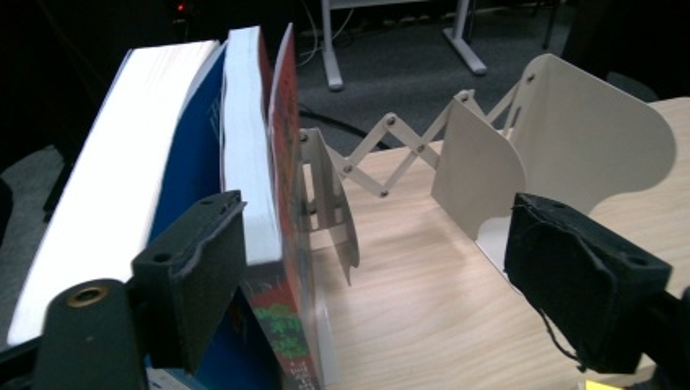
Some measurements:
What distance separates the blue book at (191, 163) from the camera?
~0.156 m

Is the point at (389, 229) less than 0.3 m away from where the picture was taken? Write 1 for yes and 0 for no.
0

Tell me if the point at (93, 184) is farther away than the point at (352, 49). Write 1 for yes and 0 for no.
0

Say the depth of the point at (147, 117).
~0.152 m

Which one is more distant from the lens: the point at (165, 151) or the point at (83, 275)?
the point at (165, 151)

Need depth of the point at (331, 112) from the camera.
~1.613 m

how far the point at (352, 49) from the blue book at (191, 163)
~2.043 m

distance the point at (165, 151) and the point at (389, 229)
~0.303 m

